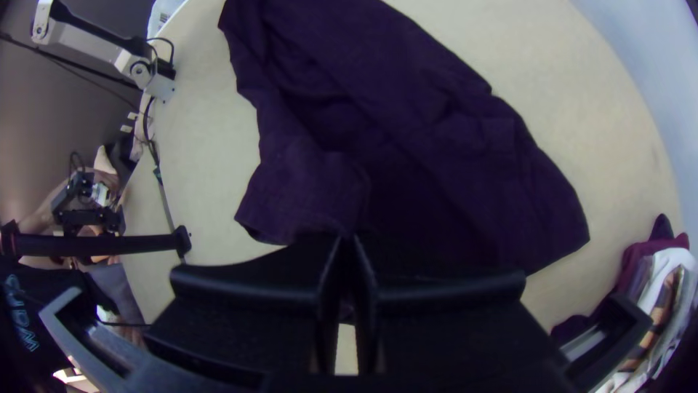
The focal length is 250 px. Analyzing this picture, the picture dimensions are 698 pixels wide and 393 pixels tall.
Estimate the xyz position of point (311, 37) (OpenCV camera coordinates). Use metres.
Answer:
(-0.049, -0.167, 0.289)

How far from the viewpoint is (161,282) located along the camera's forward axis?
379 mm

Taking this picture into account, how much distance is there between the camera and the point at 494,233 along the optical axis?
0.20 meters

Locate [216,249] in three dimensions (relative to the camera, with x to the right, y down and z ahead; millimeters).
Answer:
(-201, 124, 323)

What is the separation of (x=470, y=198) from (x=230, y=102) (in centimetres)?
35.2

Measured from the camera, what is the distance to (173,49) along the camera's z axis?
0.40m

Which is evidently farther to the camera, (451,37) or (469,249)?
(451,37)

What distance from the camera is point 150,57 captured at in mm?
360

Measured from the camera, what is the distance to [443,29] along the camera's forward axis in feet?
0.84

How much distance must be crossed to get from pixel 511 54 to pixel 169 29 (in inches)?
31.39

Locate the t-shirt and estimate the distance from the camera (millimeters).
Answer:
(436,153), 231 millimeters

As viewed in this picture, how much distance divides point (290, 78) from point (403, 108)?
0.467ft

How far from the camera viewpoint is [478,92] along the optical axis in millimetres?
221

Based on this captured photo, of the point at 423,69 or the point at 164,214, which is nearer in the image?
the point at 423,69

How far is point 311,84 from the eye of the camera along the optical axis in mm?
281

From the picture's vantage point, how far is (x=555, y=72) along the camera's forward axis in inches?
8.09

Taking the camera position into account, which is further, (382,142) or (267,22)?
(267,22)

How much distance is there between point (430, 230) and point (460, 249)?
0.04 metres
